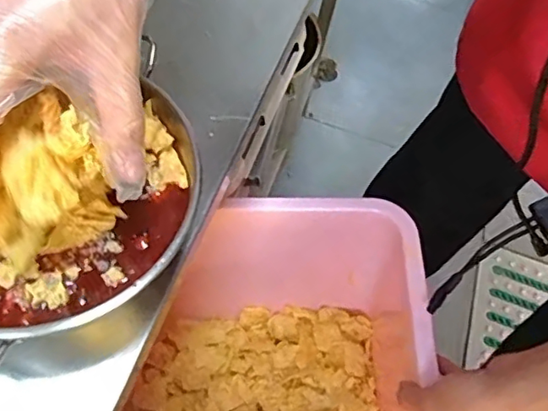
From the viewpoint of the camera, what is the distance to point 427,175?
874mm

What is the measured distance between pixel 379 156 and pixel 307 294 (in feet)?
1.765

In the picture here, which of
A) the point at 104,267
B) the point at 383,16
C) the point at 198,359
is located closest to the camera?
the point at 104,267

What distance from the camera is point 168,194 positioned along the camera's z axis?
1.088 ft

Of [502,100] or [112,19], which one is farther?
[502,100]

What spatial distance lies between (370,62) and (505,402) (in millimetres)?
1168

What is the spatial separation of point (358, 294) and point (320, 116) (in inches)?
27.84

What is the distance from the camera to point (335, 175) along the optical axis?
1.313m

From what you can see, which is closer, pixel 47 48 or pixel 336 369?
pixel 47 48

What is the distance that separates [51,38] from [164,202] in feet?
0.413

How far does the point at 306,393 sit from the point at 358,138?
743 millimetres

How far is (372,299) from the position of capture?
2.656 ft

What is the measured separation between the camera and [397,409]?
761 mm

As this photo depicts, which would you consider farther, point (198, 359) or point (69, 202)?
point (198, 359)

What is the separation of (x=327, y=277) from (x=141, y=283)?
0.588 meters

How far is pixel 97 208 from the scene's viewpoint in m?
0.308

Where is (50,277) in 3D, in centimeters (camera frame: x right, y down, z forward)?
(-12.5, 4.0, 29.7)

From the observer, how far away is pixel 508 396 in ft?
1.485

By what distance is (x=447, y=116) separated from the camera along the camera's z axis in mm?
882

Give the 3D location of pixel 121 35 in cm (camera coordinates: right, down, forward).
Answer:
(-7.3, -8.1, 25.0)

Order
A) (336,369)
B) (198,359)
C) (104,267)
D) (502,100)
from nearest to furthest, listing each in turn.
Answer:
(104,267) < (502,100) < (336,369) < (198,359)

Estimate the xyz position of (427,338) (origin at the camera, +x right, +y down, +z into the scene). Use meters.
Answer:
(0.148, 0.130, 0.577)

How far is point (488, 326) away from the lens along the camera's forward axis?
4.043ft
